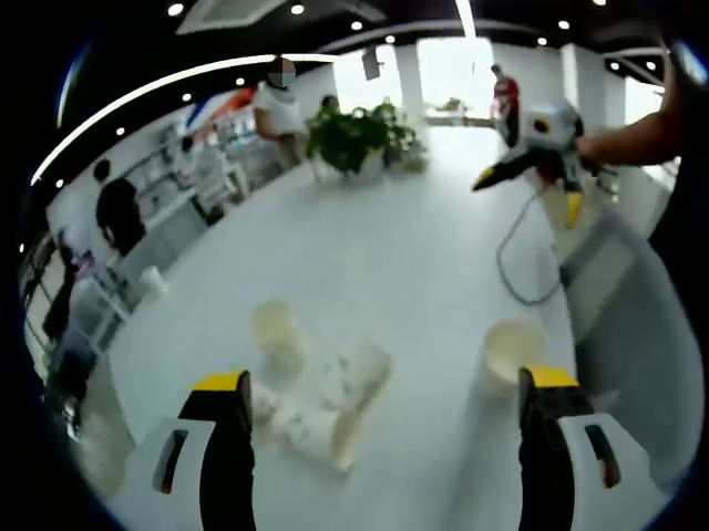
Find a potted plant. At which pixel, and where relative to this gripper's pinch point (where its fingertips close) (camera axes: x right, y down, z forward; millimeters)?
[355,133], offset (-68, -462, 488)

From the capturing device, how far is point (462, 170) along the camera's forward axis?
29.92 inches

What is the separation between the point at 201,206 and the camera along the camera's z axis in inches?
78.99

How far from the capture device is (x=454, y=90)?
3.54 metres

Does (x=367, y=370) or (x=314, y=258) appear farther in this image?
(x=314, y=258)

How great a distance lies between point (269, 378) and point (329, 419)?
15.2 cm

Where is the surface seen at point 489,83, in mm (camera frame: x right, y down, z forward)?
(2182, -3730, 3158)

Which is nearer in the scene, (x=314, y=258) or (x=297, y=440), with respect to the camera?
(x=297, y=440)

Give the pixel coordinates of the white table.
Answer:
(366, 254)

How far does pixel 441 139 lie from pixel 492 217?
0.96 meters

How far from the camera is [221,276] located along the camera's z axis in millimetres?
521

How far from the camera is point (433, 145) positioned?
3.643 feet

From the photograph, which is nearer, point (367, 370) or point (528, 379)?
point (528, 379)

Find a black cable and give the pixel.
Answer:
(499, 258)

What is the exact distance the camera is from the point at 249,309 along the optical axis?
16.23 inches

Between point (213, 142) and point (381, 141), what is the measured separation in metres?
4.86

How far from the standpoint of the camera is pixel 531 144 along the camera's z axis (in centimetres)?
25.8

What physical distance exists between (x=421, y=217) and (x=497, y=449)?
19.53 inches

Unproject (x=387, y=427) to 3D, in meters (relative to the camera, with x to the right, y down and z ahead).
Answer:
(0.010, 0.181, 0.231)

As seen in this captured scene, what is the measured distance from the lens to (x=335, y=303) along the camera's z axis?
0.39 meters
